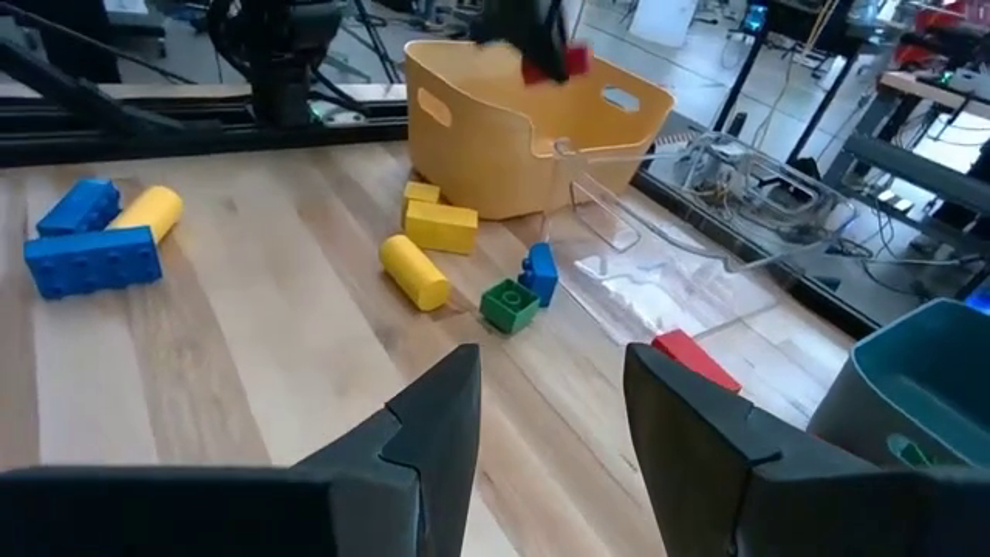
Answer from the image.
the yellow cylinder seen at x=407, y=263 est. width - 2.9 cm.
the yellow cylinder seen at x=407, y=263 depth - 38.1 cm.
depth reading for the tall blue block seen at x=537, y=277 - 39.3 cm.
